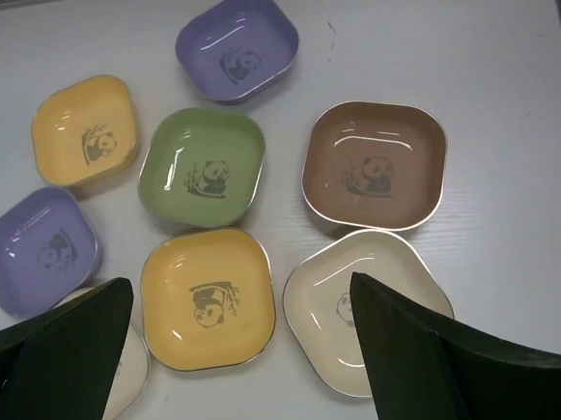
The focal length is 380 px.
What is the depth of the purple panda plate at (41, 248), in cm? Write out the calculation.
Physical size ≈ 12.9 cm
Opposite edges: (7, 211), (68, 293)
Size in the image = sqrt((68 - 7)^2 + (293 - 211)^2) = 102 px
Depth = focal length * physical size / size in the image = 380 * 12.9 / 102 = 48.1 cm
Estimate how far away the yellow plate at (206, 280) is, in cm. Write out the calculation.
Physical size ≈ 14.6 cm
Opposite edges: (198, 233), (216, 366)
Size in the image = sqrt((216 - 198)^2 + (366 - 233)^2) = 134 px
Depth = focal length * physical size / size in the image = 380 * 14.6 / 134 = 41.4 cm
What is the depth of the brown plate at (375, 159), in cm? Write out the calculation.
Physical size ≈ 14.6 cm
Opposite edges: (306, 157), (443, 173)
Size in the image = sqrt((443 - 306)^2 + (173 - 157)^2) = 138 px
Depth = focal length * physical size / size in the image = 380 * 14.6 / 138 = 40.2 cm
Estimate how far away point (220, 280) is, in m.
0.433
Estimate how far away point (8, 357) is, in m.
0.076
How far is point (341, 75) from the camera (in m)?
0.472
